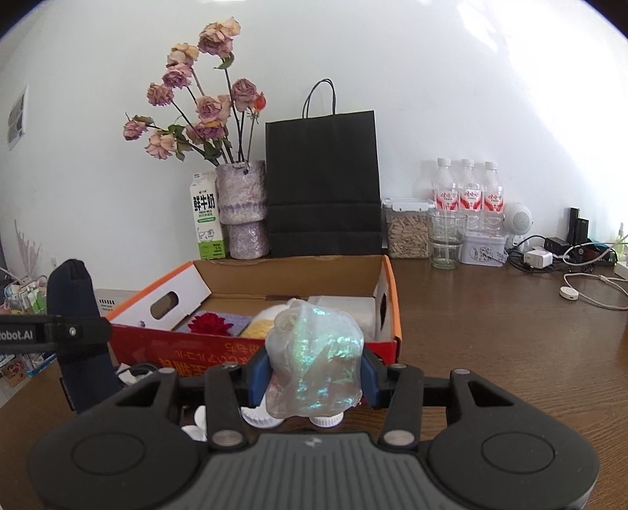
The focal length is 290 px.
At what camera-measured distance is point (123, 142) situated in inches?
31.03

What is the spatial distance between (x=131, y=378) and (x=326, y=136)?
0.571 metres

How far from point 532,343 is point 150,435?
0.396 m

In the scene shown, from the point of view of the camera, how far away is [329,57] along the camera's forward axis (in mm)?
576

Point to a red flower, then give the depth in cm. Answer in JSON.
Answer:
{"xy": [209, 323], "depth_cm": 34.6}

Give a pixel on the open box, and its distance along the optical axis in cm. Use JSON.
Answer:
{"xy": [389, 298], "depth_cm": 30.0}

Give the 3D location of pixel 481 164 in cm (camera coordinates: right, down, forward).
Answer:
(40.6, -28.9, 58.4)

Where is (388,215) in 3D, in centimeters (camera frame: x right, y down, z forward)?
(15.9, -14.5, 60.1)

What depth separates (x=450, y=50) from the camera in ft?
1.629

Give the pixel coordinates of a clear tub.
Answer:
(342,306)

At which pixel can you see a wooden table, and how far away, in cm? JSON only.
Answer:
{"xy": [490, 333], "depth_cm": 32.8}

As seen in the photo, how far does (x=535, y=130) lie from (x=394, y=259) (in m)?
0.538

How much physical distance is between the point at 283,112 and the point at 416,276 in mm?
522

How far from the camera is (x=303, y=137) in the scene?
58.9cm

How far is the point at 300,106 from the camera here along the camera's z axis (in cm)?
64.3

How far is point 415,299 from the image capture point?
441 millimetres

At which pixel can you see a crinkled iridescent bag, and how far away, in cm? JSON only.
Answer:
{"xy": [314, 364], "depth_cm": 11.8}

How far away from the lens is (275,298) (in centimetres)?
47.3

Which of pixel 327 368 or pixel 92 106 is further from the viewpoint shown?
pixel 92 106

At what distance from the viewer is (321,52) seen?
0.574 meters

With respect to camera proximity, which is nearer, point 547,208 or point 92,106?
point 547,208

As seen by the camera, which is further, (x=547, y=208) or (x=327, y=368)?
(x=547, y=208)
